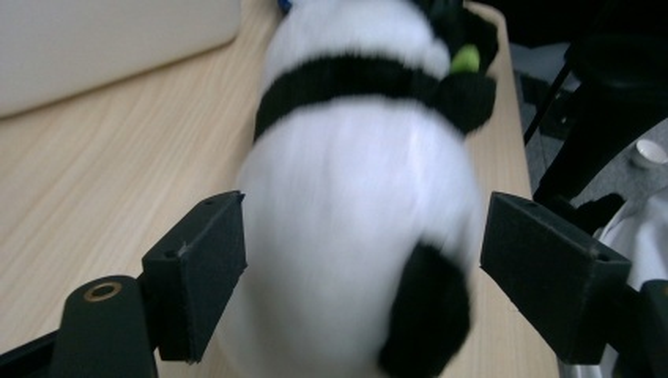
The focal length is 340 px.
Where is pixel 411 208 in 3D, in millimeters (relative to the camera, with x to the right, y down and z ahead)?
(25, 6, 110)

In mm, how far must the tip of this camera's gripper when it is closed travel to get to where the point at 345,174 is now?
14

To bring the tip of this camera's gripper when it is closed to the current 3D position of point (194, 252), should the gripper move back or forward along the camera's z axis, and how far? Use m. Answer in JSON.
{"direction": "back", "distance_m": 0.044}

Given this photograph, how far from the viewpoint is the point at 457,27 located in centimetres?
17.7

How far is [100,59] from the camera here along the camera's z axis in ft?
0.89

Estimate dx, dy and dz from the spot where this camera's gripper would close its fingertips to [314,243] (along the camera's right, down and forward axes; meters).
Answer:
(-0.016, 0.011, 0.001)

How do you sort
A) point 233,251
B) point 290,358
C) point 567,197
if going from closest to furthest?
point 233,251, point 290,358, point 567,197

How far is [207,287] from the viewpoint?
0.07 metres

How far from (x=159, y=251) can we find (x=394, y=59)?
12.8 centimetres

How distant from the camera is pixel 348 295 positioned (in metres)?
0.11

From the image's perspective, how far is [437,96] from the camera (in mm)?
158

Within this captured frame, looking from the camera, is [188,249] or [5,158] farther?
[5,158]

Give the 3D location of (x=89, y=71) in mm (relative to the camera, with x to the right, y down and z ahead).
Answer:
(-198, -95, 274)

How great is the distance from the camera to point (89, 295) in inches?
2.38

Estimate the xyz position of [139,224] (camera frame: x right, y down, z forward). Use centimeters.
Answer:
(-13.7, 2.5, 23.9)

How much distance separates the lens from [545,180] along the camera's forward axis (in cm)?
53.9

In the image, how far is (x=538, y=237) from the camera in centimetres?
8.1

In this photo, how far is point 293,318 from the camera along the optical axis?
0.390ft

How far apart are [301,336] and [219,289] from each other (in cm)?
4.8

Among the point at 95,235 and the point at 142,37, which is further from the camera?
the point at 142,37

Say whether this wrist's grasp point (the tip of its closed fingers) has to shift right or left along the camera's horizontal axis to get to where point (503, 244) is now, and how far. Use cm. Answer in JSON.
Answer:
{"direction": "right", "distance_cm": 3.7}

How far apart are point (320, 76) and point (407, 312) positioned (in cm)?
10.6

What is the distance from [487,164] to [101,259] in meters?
0.31

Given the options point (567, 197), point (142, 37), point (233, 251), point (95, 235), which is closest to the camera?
point (233, 251)

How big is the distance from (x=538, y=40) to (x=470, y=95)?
1.37m

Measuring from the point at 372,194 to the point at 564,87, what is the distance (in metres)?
1.64

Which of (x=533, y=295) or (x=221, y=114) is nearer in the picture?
(x=533, y=295)
